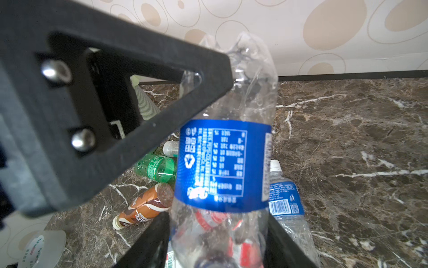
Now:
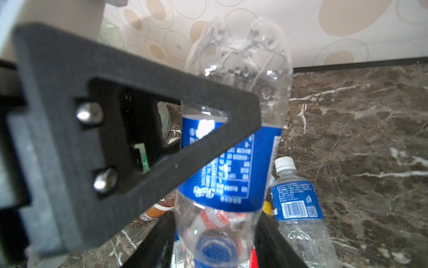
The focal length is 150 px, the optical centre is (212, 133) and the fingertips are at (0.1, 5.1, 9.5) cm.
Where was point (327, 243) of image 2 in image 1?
[306, 236]
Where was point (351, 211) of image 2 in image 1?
[328, 207]
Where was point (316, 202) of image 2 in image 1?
[299, 200]
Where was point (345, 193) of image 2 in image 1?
[324, 191]
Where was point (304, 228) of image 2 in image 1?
[288, 223]
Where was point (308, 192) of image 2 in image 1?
[292, 192]
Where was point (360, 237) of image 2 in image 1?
[335, 229]
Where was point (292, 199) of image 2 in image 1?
[278, 198]
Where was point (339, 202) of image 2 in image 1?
[318, 200]
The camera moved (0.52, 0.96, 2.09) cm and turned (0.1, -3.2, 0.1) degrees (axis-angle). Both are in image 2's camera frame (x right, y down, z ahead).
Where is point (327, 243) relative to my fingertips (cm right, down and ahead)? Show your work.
Same point in image 1: (306, 236)
Lens distortion: small
With the camera's turn undone = (306, 236) rotated by (-0.1, 3.2, -0.1) degrees = (318, 240)
Shift in x = 318 − 327 = -9 px, too small to triangulate
Depth ≈ 22.0 cm
Right of the camera ≈ 16.8 cm
Down from the camera ≈ 15.2 cm
Offset = (right, down, depth) − fingertips = (16.8, 15.2, 22.0) − (0.1, 5.1, 9.5) = (16.7, 10.1, 12.5) cm
Between the fingers? no
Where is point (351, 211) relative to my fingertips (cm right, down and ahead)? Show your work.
Same point in image 1: (328, 207)
Lens distortion: small
With the camera's turn undone = (328, 207) rotated by (-0.1, 3.2, -0.1) degrees = (342, 211)
Shift in x = 342 − 351 = -9 px, too small to triangulate
Depth ≈ 22.4 cm
Right of the camera ≈ 20.8 cm
Down from the camera ≈ 11.0 cm
Offset = (right, down, depth) − fingertips = (20.8, 11.0, 22.4) − (0.1, 5.1, 9.5) = (20.7, 5.9, 12.9) cm
Between the fingers? no
